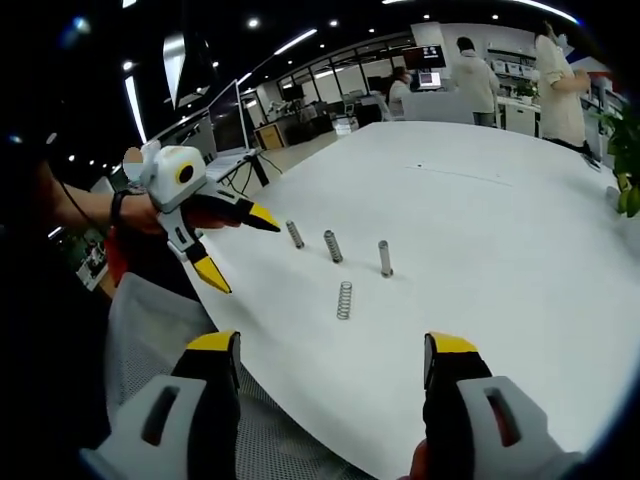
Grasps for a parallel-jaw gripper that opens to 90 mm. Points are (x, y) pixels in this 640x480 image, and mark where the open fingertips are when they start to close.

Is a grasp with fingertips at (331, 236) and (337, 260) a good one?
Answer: Yes

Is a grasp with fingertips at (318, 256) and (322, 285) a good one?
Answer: No

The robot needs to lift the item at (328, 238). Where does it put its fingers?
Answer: [[317, 250], [350, 246]]

